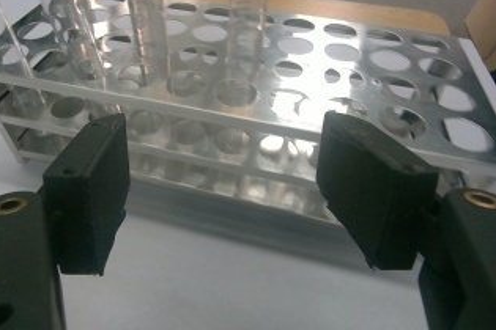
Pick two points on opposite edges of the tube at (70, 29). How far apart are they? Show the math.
Actual span ~ 1.8 cm
Edges: (57, 35), (88, 23)
Span in the image = sqrt((88 - 57)**2 + (35 - 23)**2) = 33 px
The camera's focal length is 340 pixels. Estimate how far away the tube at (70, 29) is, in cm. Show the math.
Distance = focal length * actual span / span in the image = 340 * 1.8 / 33 = 18.5 cm
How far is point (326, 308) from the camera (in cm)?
15.8
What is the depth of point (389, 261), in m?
0.078
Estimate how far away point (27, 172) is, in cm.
21.3
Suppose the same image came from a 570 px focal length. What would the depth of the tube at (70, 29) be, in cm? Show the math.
Distance = focal length * actual span / span in the image = 570 * 1.8 / 33 = 31.1 cm
